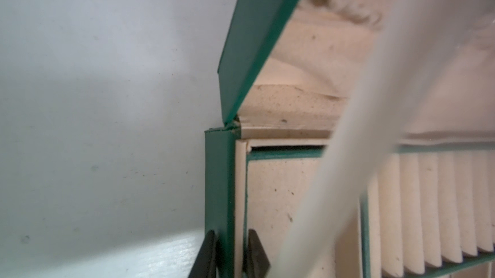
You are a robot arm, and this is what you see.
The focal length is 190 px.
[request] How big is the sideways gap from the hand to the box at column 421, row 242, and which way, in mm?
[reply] Something like 127 millimeters to the right.
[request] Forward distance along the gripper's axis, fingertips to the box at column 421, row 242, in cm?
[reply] Close to 2.1 centimeters.
